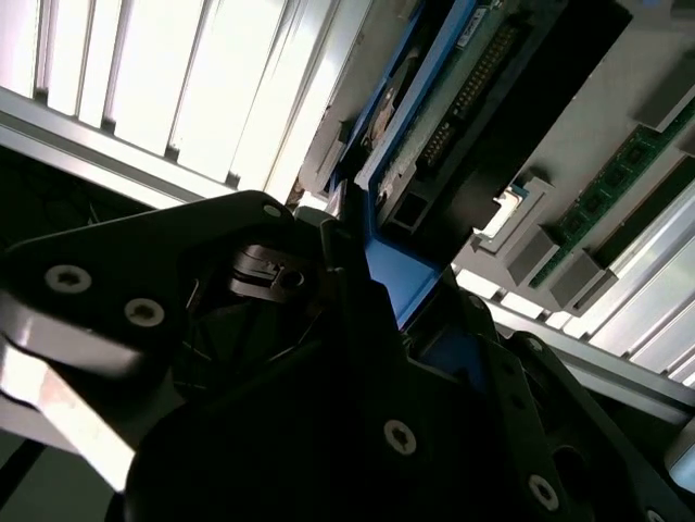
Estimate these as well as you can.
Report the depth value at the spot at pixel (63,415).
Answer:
About 66 millimeters.
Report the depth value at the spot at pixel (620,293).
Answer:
About 301 millimeters.
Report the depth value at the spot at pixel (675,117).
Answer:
About 213 millimeters.
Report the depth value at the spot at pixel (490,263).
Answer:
About 282 millimeters.
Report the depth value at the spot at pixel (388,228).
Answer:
About 125 millimeters.
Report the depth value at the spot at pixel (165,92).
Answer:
About 246 millimeters.
